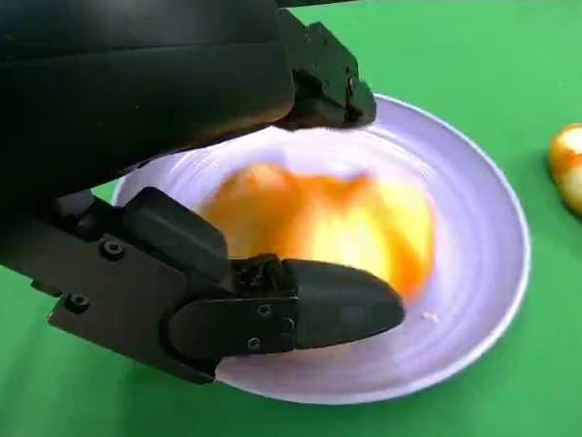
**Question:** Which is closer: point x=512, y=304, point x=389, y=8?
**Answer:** point x=512, y=304

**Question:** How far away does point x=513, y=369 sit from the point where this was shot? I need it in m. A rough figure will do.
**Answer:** 0.15

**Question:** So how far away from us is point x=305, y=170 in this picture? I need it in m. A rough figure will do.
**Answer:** 0.23

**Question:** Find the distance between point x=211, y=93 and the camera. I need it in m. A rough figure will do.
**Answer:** 0.07

